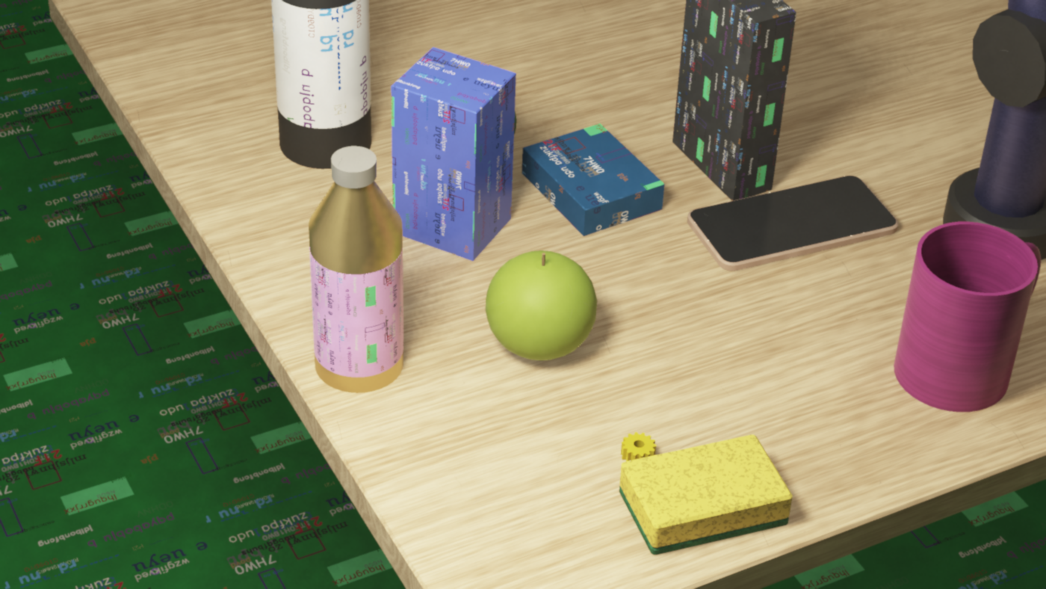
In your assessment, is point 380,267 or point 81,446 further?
point 81,446

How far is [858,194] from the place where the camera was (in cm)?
160.2

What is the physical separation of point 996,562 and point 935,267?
983 mm

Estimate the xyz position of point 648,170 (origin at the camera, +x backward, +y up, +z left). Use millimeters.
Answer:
(-1586, 98, -100)

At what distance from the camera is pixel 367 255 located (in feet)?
4.38

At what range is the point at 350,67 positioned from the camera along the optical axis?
1.57 metres

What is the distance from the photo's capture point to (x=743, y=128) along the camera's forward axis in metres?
1.56

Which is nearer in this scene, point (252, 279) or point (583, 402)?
point (583, 402)

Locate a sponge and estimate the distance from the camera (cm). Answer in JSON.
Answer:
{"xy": [704, 494], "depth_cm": 130.5}

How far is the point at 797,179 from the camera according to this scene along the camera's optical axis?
162.9 cm

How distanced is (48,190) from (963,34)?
1.47 meters

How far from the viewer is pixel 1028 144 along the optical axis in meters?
1.50

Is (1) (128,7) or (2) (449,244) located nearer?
(2) (449,244)

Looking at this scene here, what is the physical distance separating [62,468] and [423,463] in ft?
3.75

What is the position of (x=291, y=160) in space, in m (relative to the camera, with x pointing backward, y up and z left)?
(-1.626, 0.109, 0.189)

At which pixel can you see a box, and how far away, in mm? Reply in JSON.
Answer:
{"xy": [453, 152], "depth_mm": 1477}

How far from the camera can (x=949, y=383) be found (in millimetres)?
1402

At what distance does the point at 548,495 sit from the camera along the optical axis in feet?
4.39

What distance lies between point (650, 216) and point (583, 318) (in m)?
0.20
